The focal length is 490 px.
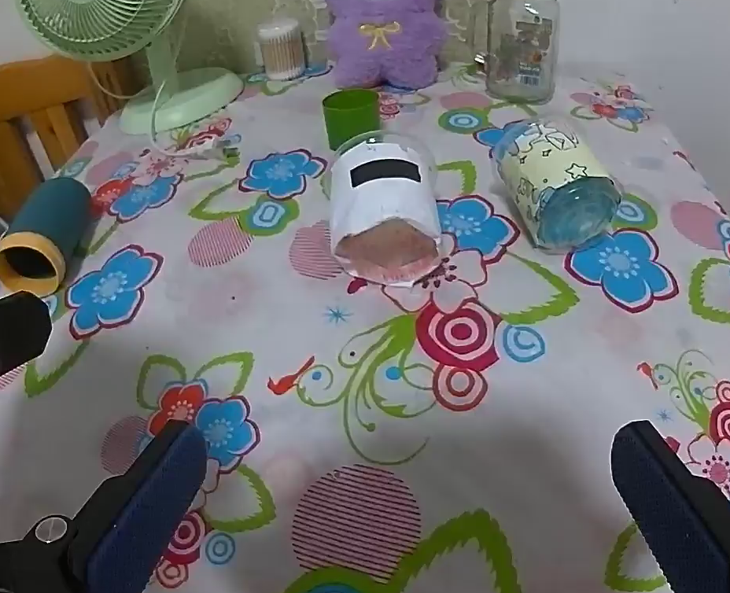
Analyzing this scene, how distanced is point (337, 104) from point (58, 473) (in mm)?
374

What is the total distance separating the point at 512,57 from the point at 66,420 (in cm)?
50.0

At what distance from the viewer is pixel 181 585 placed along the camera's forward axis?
7.19 inches

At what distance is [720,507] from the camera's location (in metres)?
0.064

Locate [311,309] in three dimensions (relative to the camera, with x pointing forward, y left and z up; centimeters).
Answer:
(29.3, 3.3, -0.8)

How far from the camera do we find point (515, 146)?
0.986 feet

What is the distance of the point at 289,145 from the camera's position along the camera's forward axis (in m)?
0.449

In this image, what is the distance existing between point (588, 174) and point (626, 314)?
88mm

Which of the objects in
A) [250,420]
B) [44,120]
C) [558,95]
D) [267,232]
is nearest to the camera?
[250,420]

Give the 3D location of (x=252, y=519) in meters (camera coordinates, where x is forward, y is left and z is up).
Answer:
(0.205, 0.054, -0.104)

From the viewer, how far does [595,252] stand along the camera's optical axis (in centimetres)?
30.2

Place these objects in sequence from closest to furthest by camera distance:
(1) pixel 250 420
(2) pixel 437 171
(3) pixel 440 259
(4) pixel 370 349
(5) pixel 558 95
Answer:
(1) pixel 250 420, (4) pixel 370 349, (3) pixel 440 259, (2) pixel 437 171, (5) pixel 558 95

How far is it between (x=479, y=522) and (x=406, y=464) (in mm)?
44

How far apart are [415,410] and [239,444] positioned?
0.301 feet

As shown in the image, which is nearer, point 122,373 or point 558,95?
point 122,373

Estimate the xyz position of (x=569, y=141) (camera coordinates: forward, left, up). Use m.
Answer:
(0.280, -0.130, 0.100)

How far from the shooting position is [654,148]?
39.6 cm

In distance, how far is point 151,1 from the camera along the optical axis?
0.392m

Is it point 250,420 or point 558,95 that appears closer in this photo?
point 250,420

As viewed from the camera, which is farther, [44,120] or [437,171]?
[44,120]

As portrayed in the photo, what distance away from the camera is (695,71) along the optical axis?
20.35 inches

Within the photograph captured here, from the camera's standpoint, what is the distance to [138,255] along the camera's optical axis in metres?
0.353

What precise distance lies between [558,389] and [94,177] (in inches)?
19.39
